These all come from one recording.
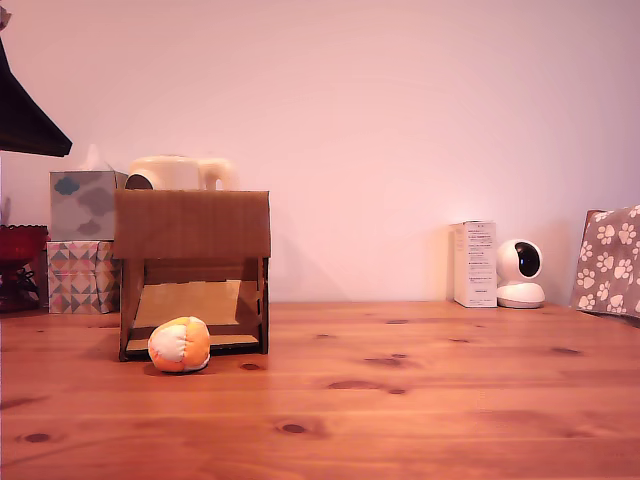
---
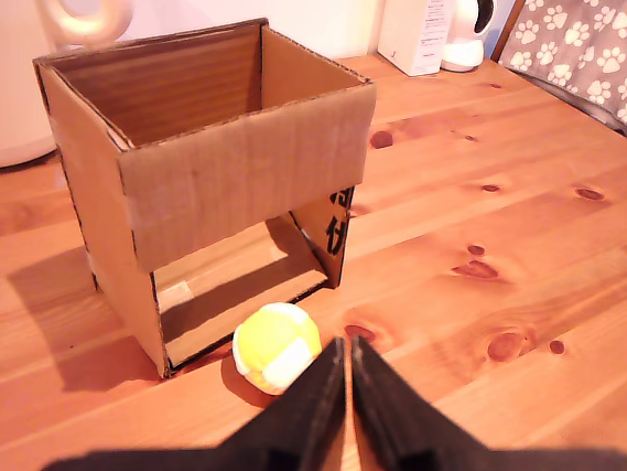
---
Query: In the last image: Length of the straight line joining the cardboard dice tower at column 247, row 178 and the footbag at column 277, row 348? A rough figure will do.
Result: 111 mm
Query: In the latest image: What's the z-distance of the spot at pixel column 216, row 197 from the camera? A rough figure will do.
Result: 262 mm
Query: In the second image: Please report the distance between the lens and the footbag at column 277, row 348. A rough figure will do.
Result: 312 mm
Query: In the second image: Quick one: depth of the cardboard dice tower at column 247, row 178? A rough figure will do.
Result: 268 mm
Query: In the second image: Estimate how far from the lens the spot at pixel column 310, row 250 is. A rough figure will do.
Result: 399 mm
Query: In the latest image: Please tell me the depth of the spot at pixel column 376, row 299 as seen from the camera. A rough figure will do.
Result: 394 mm
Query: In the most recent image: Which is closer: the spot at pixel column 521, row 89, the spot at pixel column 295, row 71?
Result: the spot at pixel column 295, row 71
